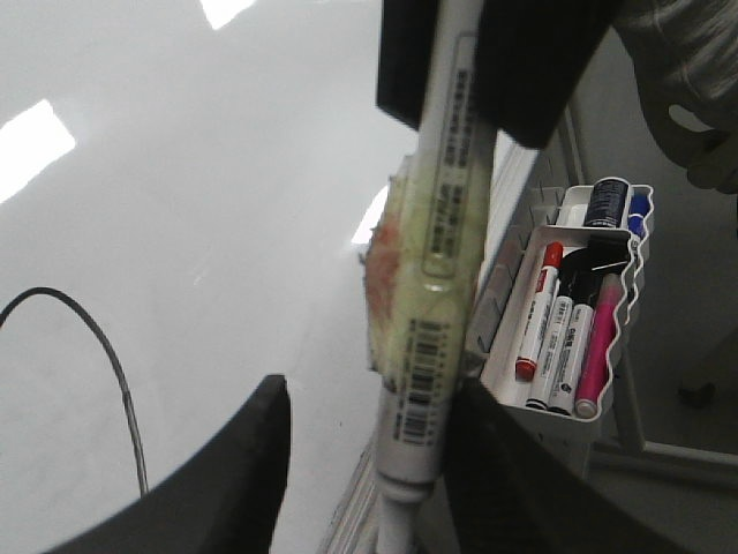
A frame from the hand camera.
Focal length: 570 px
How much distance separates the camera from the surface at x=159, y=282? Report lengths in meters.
The surface at x=159, y=282 sits about 0.229 m away.
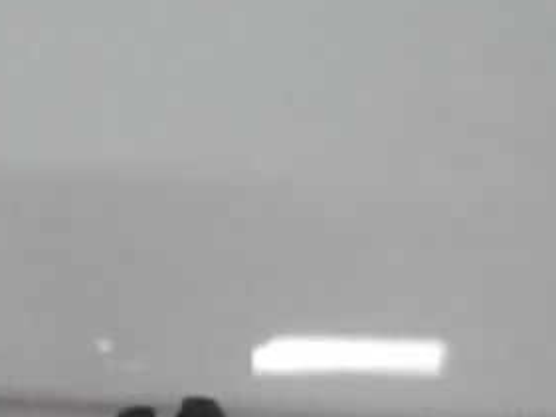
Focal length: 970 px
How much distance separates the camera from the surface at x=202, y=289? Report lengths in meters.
The surface at x=202, y=289 sits about 0.195 m away.
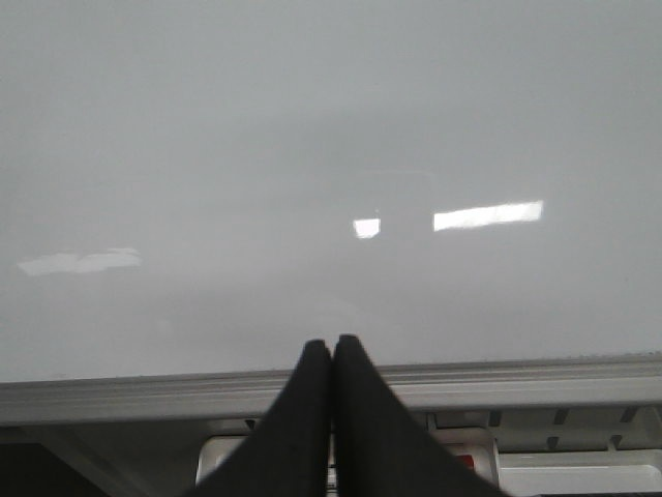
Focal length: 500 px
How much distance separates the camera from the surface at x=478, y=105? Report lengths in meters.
The surface at x=478, y=105 sits about 0.208 m away.
